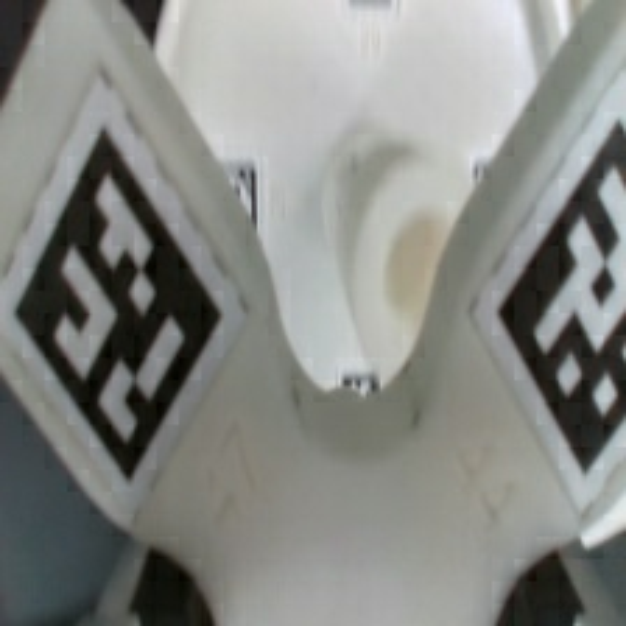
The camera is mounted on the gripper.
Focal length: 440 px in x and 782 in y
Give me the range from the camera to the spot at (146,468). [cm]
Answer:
6.6 centimetres
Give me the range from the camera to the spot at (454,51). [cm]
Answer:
20.8 centimetres
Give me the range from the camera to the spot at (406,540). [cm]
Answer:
7.0 centimetres
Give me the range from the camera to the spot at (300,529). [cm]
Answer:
6.9 centimetres
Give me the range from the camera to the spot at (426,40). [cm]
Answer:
20.6 centimetres
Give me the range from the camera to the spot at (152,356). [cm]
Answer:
6.2 centimetres
